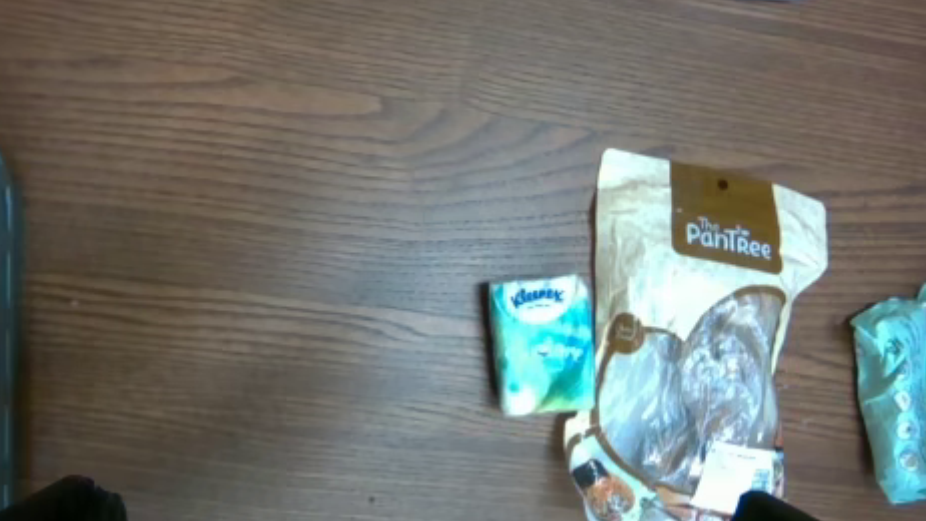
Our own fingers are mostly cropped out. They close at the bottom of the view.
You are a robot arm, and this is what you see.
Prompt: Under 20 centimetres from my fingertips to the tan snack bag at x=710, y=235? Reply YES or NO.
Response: NO.

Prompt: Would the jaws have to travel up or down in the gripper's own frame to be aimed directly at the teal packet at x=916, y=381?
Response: Down.

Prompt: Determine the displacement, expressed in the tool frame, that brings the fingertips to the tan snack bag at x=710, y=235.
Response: Right by 17.1 centimetres, down by 6.9 centimetres and forward by 28.7 centimetres.

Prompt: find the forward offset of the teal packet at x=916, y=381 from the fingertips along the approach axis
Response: 26.2 centimetres.

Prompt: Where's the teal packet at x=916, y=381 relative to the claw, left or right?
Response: Right.

